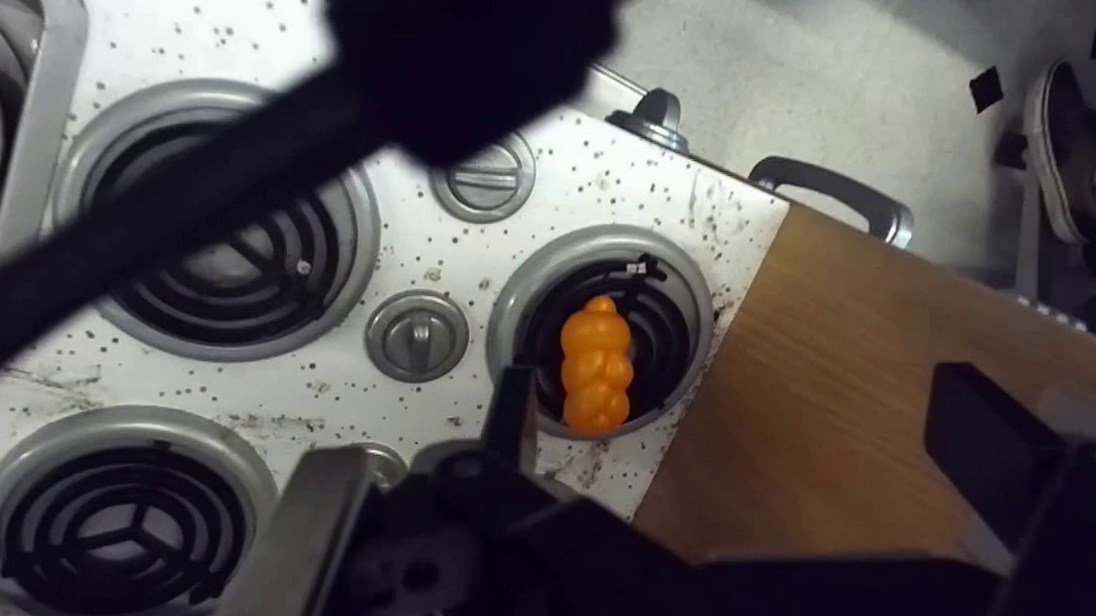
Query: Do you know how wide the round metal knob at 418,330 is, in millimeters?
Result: 52 mm
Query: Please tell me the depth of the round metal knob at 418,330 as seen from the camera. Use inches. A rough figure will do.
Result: 15 in
